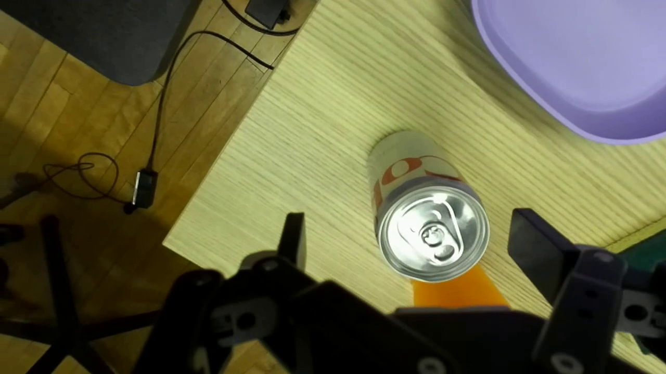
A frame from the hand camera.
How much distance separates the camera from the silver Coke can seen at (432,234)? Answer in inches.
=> Roughly 7.6 inches
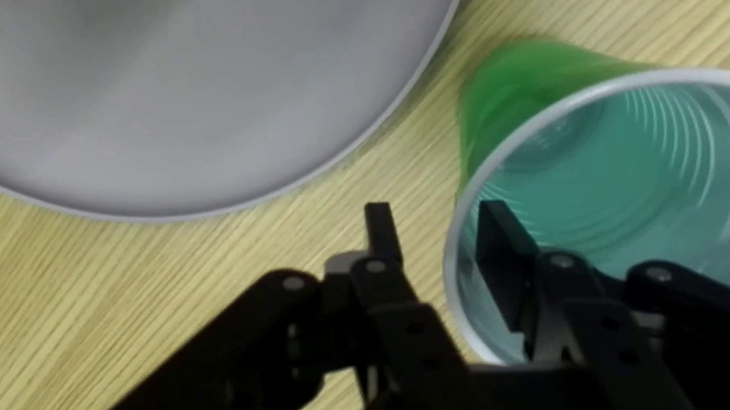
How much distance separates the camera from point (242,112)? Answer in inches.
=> Roughly 9.5 inches
